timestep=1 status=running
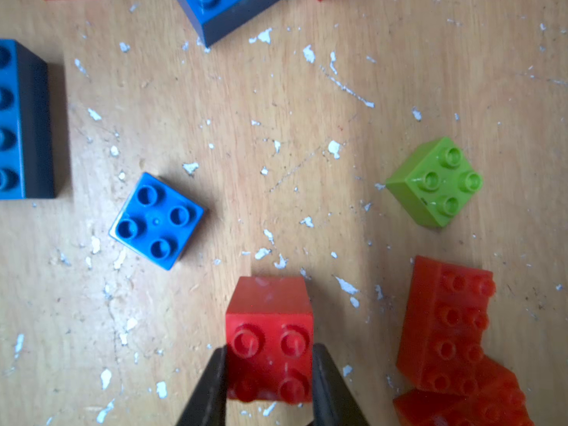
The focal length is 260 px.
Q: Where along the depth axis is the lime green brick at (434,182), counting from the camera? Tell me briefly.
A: Approximately 13.4 cm.
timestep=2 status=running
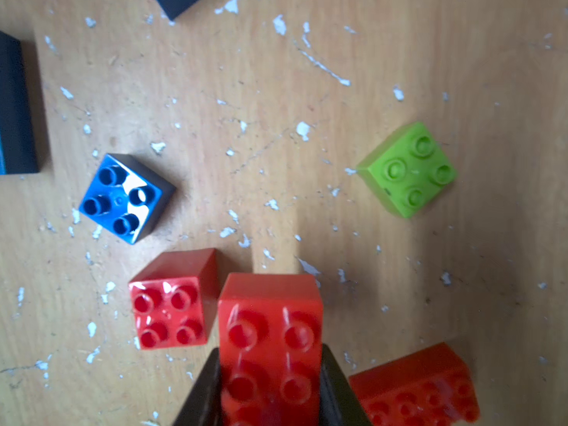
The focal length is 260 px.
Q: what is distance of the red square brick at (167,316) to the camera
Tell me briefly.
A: That's 11.0 cm.
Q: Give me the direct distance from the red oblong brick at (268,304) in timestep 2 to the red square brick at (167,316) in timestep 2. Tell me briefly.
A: Around 6.1 cm.
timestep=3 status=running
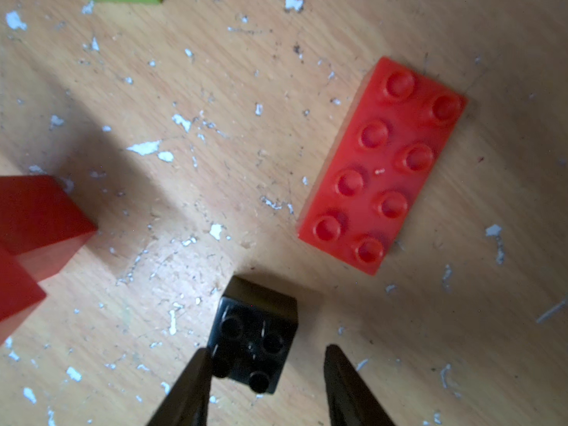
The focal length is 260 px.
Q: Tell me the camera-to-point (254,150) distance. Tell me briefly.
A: Somewhere near 10.7 cm.
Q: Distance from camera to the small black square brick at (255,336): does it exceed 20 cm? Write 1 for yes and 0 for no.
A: 0
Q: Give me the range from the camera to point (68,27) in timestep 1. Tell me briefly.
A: Point (68,27) in timestep 1 sits about 11.8 cm away.
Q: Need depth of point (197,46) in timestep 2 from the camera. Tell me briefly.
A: Roughly 12.6 cm from the viewpoint.
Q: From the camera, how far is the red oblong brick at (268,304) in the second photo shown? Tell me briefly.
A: It's 7.5 cm away.
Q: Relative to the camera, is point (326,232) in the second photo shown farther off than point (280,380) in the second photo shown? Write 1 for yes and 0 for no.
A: 1
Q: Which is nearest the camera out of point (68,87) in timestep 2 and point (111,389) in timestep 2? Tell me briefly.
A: That would be point (68,87) in timestep 2.
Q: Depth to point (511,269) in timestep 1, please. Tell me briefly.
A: The camera is 16.9 cm from point (511,269) in timestep 1.
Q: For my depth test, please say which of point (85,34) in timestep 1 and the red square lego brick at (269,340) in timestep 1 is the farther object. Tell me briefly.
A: Point (85,34) in timestep 1 is further away.
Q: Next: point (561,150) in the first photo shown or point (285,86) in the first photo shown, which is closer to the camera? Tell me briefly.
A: That would be point (285,86) in the first photo shown.
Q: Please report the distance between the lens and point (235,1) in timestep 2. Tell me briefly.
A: The depth is 12.5 cm.
